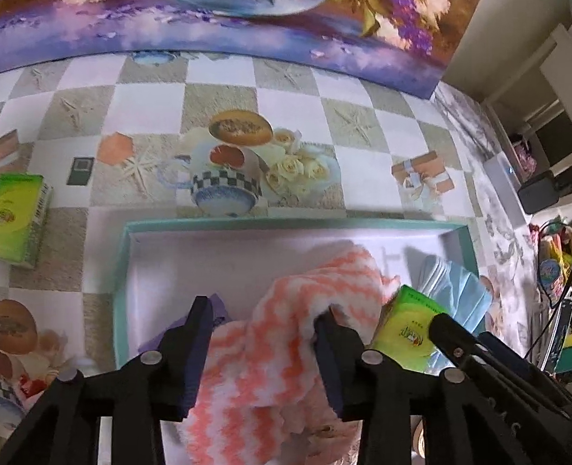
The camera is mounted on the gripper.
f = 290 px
Need depth of point (x=199, y=279) from the camera. Measure in cm. Reply in plain English.
Answer:
Measured from the camera, point (x=199, y=279) is 18.1 centimeters away.
please estimate depth for the pink-and-white striped cloth seen at (x=260, y=358)
Measure in cm. Reply in plain English.
Answer:
Seen from the camera, the pink-and-white striped cloth seen at (x=260, y=358) lies at a depth of 11.4 centimeters.
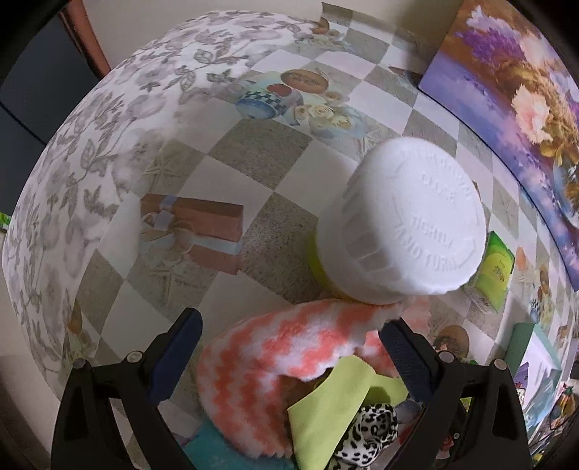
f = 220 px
Need depth of the fluffy pink-and-white zigzag cloth seen at (x=274, y=347) from the camera. Measure in cm. Reply in plain English.
Answer:
Measured from the camera, the fluffy pink-and-white zigzag cloth seen at (x=274, y=347) is 10.1 centimeters away.
please estimate depth for the lime cloth seen at (x=344, y=408)
Measure in cm. Reply in plain English.
Answer:
Seen from the camera, the lime cloth seen at (x=344, y=408) lies at a depth of 9.3 centimeters.
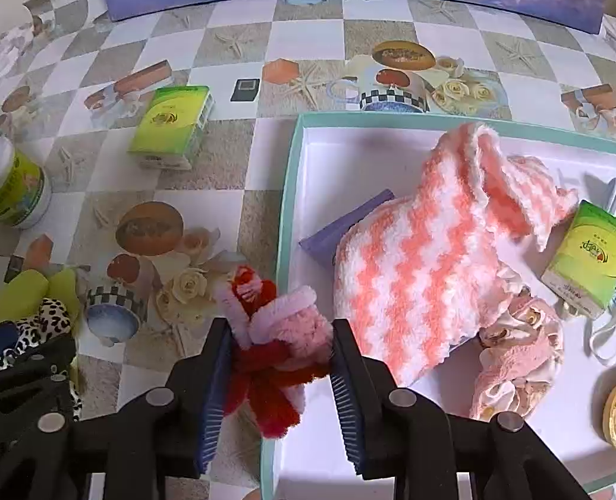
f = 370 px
Need depth of the teal-edged white tray seen at (x=288, y=195) from the camera. Measure in cm. Reply in plain English.
Answer:
Measured from the camera, the teal-edged white tray seen at (x=288, y=195) is 20.5 centimeters away.
please estimate depth for the pink scrunchie seen at (x=517, y=349)
Measure in cm. Reply in plain English.
Answer:
Seen from the camera, the pink scrunchie seen at (x=517, y=349) lies at a depth of 15.4 centimeters.
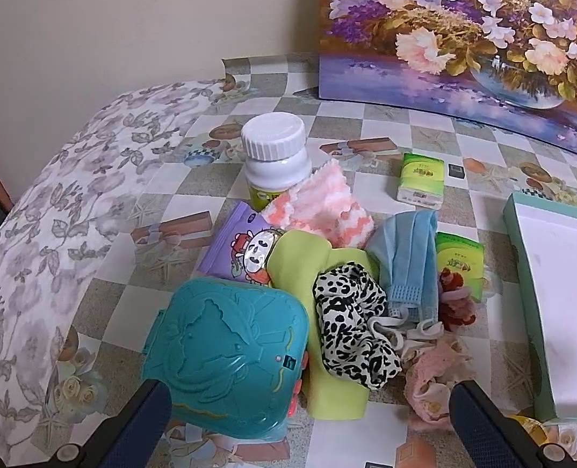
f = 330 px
Need depth of the pink-and-white wavy cloth seen at (x=326, y=210) from the camera. Measure in cm. Reply in plain English.
Answer:
Measured from the camera, the pink-and-white wavy cloth seen at (x=326, y=210) is 31.9 centimeters away.
please estimate depth for the teal plastic toy case seen at (x=229, y=349)
Measure in cm. Reply in plain English.
Answer:
Seen from the camera, the teal plastic toy case seen at (x=229, y=349) lies at a depth of 15.5 centimeters.
